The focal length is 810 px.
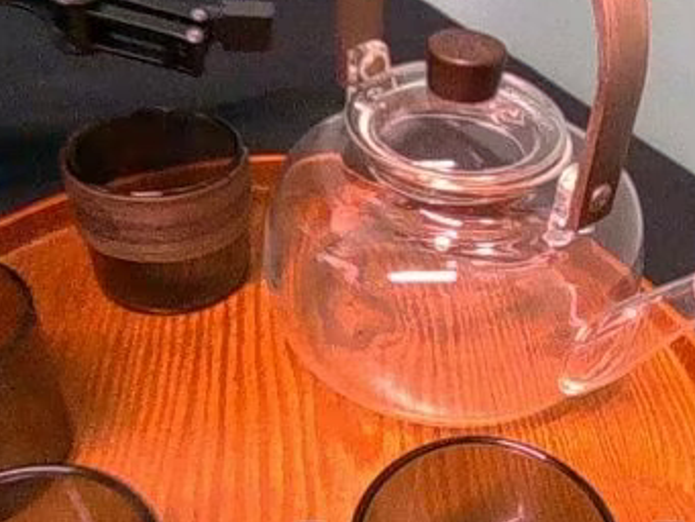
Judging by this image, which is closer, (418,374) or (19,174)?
(418,374)

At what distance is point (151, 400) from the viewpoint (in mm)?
305

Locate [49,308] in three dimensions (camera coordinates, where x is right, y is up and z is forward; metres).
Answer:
(-0.120, -0.020, 0.347)

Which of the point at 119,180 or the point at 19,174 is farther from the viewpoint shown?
the point at 19,174

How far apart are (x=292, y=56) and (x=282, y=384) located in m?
0.32

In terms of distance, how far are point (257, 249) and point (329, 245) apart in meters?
0.10

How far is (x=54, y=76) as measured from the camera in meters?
0.53

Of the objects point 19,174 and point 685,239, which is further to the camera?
point 19,174

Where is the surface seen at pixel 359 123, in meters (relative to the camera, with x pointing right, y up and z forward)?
(0.005, 0.047, 0.282)

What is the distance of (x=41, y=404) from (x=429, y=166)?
143 millimetres

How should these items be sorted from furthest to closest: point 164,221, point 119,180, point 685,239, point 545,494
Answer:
1. point 685,239
2. point 119,180
3. point 164,221
4. point 545,494

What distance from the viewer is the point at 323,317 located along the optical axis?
27.9 cm

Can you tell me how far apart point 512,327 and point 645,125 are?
282 millimetres

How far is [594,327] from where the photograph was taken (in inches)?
9.99

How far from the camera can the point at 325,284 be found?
276 mm

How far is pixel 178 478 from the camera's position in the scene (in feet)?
0.91

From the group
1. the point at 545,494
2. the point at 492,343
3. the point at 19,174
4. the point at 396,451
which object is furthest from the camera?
the point at 19,174

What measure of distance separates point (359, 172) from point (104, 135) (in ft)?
0.42

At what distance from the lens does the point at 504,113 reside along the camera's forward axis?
27.5cm

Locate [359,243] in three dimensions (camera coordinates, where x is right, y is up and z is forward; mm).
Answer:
(5, 5, 268)

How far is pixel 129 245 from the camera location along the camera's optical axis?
318 mm

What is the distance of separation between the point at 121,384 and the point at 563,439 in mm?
166

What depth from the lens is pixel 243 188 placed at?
1.081 feet
